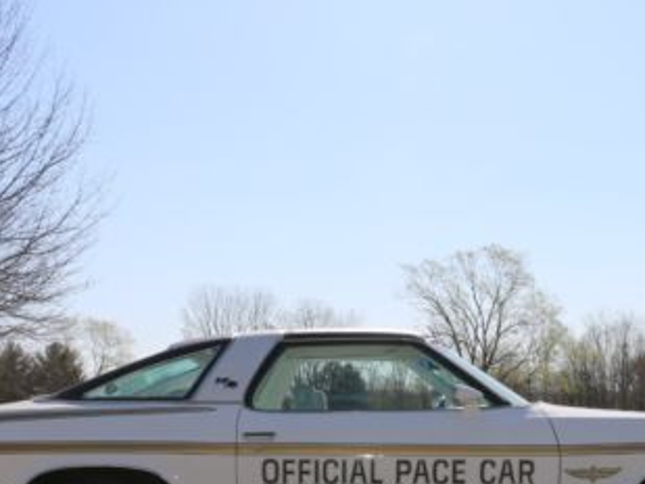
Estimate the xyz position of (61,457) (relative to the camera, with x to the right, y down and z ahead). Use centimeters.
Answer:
(-141, 118, 573)

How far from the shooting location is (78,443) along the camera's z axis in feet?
18.8

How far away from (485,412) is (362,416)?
0.67m

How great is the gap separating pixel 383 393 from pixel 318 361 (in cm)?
44

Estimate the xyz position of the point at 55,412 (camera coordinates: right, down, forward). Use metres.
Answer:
(-1.48, 0.94, 5.85)

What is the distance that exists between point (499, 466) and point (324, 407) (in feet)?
3.35

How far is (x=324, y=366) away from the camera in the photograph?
6.04 m

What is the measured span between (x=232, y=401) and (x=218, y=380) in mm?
163

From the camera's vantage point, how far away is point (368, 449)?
5.56 m

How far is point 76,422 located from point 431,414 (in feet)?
6.38

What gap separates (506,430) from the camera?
5.58 metres

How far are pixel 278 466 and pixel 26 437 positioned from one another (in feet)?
4.60

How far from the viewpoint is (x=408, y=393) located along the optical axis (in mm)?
5860

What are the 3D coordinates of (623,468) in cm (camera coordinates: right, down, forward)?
(161, 121, 552)

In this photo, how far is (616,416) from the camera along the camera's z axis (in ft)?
18.8

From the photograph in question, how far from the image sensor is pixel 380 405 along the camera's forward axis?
5.82m

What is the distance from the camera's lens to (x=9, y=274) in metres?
19.6

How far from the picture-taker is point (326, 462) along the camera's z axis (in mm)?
5567
